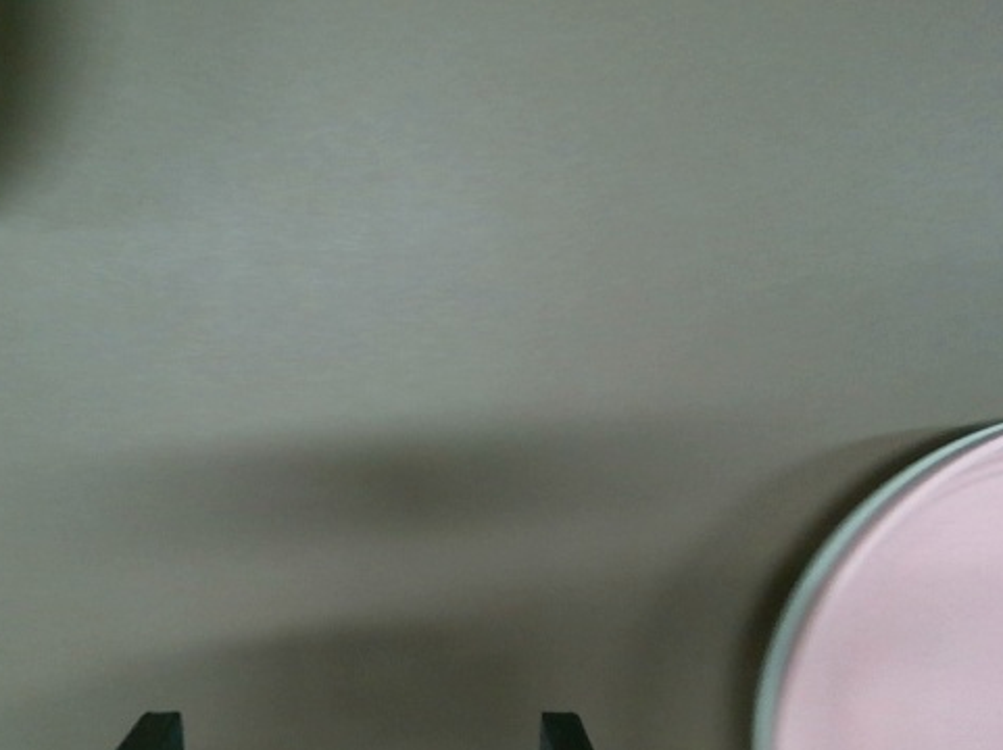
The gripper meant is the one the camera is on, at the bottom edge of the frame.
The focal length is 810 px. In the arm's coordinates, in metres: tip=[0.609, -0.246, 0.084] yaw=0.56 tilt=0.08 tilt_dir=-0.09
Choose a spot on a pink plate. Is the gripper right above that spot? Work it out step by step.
Pink plate: pixel (945, 703)
Spot straight below the gripper: (361, 601)
Offset right in the image ≈ 0.191 m
Offset up in the image ≈ -0.041 m
Image right, in the arm's axes = (cos(yaw), sin(yaw)) = (cos(0.56), sin(0.56)) = (0.847, 0.531)
Image up, in the arm's axes = (-sin(yaw), cos(yaw)) = (-0.531, 0.847)
Move = offset right × image right + offset up × image up = 0.191 × (0.847, 0.531) + (-0.041) × (-0.531, 0.847) = (0.184, 0.067) m
Goal = tip + move = (0.609, -0.246) + (0.184, 0.067) = (0.793, -0.179) m
Distance to move = √(0.184² + 0.067²) = 0.196 m
Lined up (within 0.02 m)? 0.196 ≥ 0.02, so no
